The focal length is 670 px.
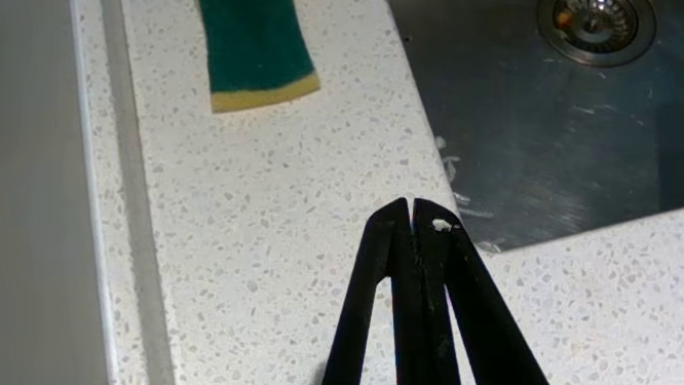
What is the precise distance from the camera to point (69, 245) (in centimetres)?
28.1

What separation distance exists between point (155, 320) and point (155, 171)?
0.089 meters

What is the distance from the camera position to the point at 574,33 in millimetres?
654

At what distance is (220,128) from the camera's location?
0.371 meters

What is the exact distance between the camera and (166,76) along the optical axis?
387 millimetres

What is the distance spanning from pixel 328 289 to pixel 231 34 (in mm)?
165

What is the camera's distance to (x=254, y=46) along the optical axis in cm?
39.2

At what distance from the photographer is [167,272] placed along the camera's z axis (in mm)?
337

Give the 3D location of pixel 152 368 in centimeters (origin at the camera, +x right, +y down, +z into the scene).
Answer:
(-8.3, 7.7, 28.8)

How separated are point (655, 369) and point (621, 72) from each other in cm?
39.7

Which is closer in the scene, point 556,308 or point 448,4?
point 556,308

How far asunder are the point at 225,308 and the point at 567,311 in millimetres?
169

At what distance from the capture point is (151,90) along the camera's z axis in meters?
0.383

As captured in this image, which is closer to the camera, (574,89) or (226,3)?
(226,3)

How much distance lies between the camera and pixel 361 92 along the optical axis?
1.240ft

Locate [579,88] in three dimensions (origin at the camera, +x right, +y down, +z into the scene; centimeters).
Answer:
(22.1, -9.6, 62.4)

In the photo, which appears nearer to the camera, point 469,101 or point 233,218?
point 233,218

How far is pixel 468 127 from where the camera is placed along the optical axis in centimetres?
59.8

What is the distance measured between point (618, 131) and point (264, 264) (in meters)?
0.401

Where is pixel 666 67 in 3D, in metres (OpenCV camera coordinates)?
(0.308, -0.119, 0.636)

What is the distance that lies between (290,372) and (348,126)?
13.6cm
